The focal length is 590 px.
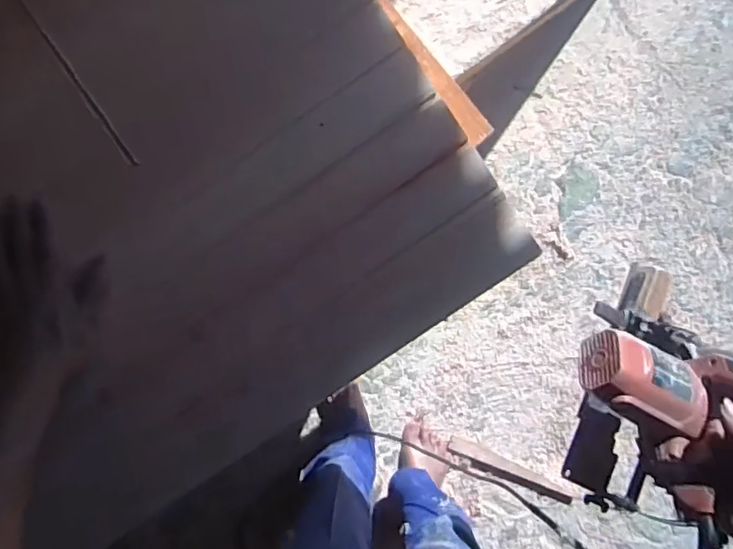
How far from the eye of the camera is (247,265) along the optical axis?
574mm

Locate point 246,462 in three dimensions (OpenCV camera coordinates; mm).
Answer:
(-271, 425, 1319)

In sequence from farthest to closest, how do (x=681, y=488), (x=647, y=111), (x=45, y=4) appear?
1. (x=647, y=111)
2. (x=681, y=488)
3. (x=45, y=4)

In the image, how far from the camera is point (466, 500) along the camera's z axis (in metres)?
1.301

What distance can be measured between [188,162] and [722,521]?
618 mm

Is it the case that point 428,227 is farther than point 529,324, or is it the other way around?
point 529,324

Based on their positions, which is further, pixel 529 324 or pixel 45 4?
pixel 529 324

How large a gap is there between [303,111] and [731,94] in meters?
1.126

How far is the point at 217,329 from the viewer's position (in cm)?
57.4

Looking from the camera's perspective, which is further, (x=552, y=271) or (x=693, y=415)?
(x=552, y=271)

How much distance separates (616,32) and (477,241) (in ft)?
3.117

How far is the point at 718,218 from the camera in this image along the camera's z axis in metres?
1.282

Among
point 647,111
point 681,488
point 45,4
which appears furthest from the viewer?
point 647,111

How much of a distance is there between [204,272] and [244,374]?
10.7cm

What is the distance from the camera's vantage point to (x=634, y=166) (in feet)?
4.192

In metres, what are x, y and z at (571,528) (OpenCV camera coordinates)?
(0.455, 0.563, 1.300)

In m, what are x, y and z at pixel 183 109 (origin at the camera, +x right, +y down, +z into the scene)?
(-0.174, -0.157, 0.558)

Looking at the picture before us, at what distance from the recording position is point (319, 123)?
1.853 feet

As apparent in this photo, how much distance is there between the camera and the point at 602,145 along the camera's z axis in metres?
1.280

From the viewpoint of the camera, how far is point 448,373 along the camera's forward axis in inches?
51.23

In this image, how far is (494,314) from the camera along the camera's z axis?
1300 millimetres

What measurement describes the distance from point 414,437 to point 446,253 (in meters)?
0.810

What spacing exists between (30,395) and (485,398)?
99.1 centimetres
